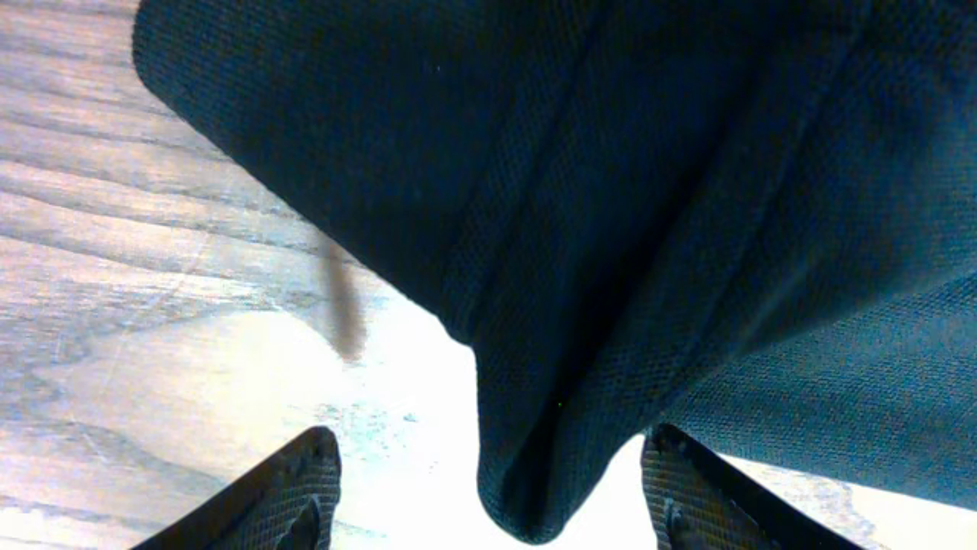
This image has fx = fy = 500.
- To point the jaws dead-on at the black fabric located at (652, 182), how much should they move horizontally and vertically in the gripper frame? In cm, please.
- To line the gripper up with the black fabric located at (652, 182) in its own frame, it should move 2.9 cm to the right and 4.9 cm up.
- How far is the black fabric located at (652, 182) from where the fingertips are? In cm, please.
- From the end effector fingertips to the black fabric located at (652, 182) it is 5.8 cm.
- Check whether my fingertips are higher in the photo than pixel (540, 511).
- Yes.
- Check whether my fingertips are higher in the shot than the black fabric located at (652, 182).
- No.
